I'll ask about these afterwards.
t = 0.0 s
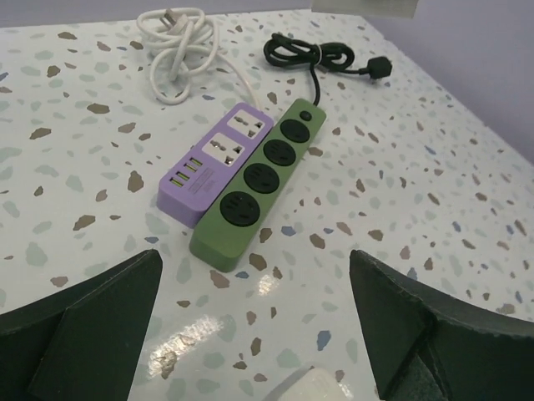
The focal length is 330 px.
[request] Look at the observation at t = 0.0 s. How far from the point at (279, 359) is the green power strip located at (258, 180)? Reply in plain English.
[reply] The distance of the green power strip located at (258, 180) from the point at (279, 359) is about 15.9 cm.
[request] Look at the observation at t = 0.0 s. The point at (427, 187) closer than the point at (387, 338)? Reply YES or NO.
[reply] NO
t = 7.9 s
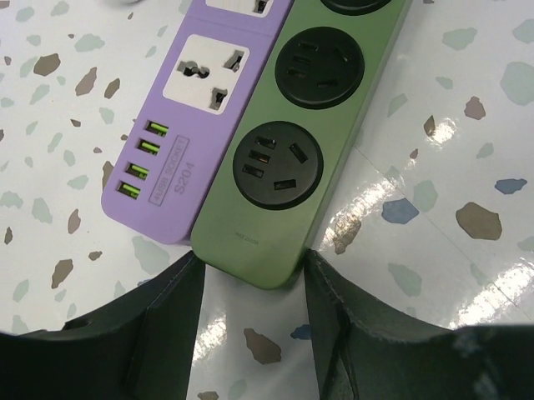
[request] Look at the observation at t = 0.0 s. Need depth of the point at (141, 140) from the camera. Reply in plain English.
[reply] The camera depth at the point at (141, 140) is 33.8 cm.
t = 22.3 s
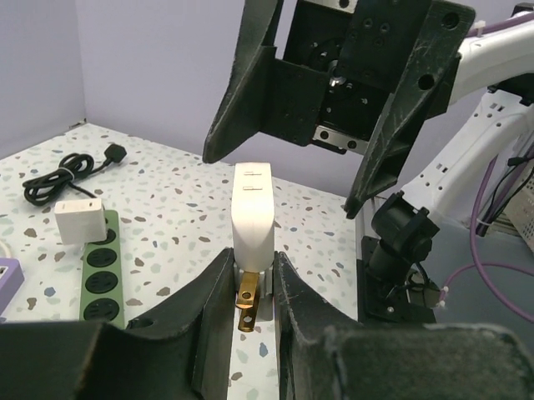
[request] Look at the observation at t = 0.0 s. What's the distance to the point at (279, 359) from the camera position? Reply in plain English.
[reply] The range from the camera to the point at (279, 359) is 26.0 cm.
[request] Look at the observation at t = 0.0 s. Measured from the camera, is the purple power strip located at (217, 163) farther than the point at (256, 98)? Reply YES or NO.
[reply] NO
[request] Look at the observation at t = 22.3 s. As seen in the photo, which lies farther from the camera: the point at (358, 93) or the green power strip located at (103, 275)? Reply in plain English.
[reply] Out of the point at (358, 93) and the green power strip located at (103, 275), the one further from the camera is the green power strip located at (103, 275).
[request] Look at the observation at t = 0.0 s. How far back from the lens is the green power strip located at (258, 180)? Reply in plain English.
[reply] Along the camera's viewing axis, the green power strip located at (258, 180) is 31.7 cm out.
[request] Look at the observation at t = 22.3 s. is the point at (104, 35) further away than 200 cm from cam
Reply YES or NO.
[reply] NO
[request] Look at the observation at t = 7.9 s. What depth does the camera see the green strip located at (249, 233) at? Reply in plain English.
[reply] The green strip located at (249, 233) lies at roughly 13.0 cm from the camera.
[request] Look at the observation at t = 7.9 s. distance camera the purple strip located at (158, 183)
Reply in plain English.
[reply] The purple strip located at (158, 183) is at a depth of 14.4 cm.
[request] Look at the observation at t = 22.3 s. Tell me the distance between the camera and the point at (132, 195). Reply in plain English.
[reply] The point at (132, 195) is at a depth of 61.4 cm.
